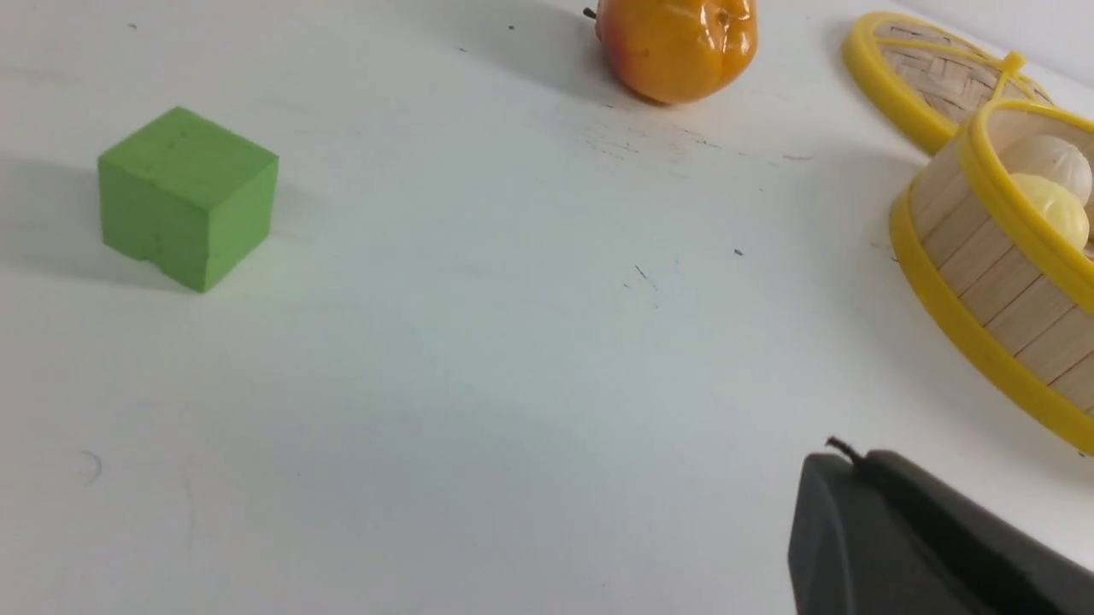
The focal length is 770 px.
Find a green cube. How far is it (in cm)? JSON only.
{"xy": [189, 196], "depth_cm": 20.9}
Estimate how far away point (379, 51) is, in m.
0.348
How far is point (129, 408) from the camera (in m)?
0.197
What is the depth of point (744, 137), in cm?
42.3
